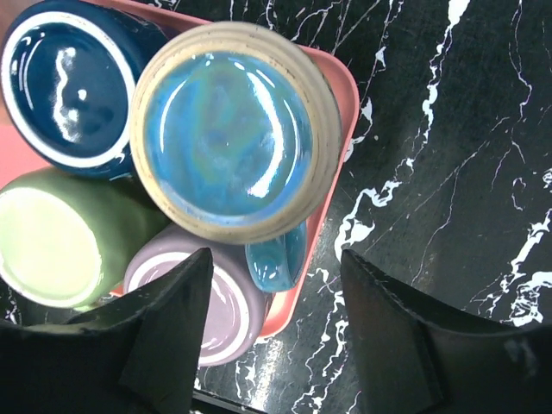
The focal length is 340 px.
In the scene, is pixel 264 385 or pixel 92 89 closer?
pixel 92 89

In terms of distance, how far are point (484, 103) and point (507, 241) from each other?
0.320 feet

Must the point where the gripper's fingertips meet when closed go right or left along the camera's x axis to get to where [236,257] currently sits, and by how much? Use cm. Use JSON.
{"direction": "left", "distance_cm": 2.1}

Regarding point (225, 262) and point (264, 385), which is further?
point (264, 385)

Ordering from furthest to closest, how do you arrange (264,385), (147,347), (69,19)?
1. (264,385)
2. (69,19)
3. (147,347)

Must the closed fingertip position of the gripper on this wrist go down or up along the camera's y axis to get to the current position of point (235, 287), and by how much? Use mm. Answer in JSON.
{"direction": "down", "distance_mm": 20}

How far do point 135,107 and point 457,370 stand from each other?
127mm

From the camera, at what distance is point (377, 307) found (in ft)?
0.292

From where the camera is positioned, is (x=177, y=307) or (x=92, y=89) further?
(x=92, y=89)

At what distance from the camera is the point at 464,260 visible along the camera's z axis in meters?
0.242

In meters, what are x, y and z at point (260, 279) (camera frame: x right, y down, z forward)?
(-0.009, 0.033, 0.163)

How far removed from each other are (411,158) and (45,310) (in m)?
0.350

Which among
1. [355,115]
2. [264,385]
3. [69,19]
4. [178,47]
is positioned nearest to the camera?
[178,47]

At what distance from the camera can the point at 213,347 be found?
0.188 m

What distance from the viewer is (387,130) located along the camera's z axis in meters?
0.224

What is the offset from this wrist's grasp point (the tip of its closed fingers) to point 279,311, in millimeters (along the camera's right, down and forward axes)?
(1, 62, 124)

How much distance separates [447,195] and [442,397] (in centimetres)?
19.6

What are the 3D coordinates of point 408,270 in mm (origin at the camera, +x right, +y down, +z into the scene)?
(96, 44, 251)

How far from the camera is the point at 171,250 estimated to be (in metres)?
0.175

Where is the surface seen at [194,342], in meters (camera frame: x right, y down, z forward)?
(-0.029, 0.045, 0.114)

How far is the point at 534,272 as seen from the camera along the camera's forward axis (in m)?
0.237

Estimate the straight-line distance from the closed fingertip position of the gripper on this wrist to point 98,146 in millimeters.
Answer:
102

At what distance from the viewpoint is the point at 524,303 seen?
0.245m

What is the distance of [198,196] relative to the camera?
13.1 centimetres

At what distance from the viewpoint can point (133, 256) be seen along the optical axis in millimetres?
200

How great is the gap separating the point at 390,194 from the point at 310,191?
0.130m

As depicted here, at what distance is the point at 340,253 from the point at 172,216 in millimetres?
150
